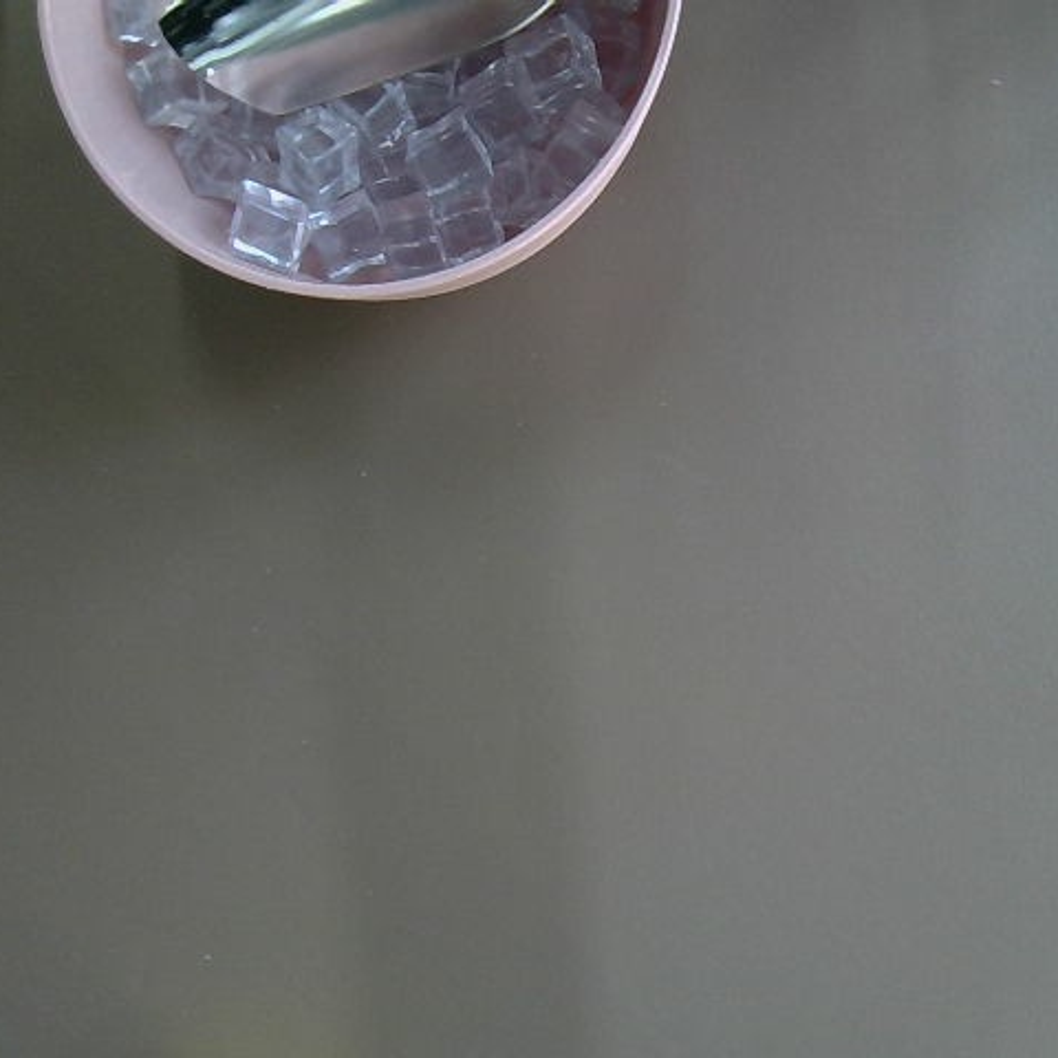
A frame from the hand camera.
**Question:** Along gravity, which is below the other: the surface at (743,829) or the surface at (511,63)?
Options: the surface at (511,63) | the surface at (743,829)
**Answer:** the surface at (743,829)

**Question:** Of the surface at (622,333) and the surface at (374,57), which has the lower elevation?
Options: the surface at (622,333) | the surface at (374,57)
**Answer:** the surface at (622,333)

